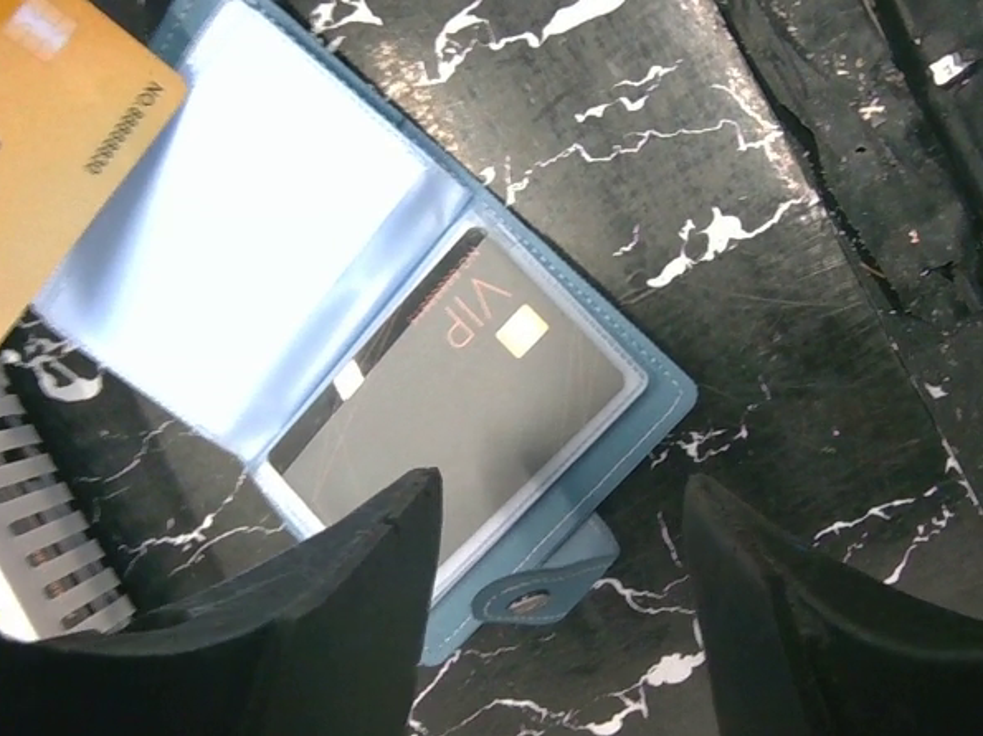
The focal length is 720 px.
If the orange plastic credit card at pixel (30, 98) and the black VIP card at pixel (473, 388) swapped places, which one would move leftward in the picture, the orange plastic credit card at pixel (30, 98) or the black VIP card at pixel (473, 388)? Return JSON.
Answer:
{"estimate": "the black VIP card"}
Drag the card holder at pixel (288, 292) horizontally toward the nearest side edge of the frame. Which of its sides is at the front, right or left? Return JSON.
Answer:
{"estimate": "left"}
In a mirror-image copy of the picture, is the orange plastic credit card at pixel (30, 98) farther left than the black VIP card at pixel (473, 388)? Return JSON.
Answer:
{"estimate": "no"}
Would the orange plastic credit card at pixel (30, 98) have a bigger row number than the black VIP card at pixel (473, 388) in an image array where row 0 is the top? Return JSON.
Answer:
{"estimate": "no"}
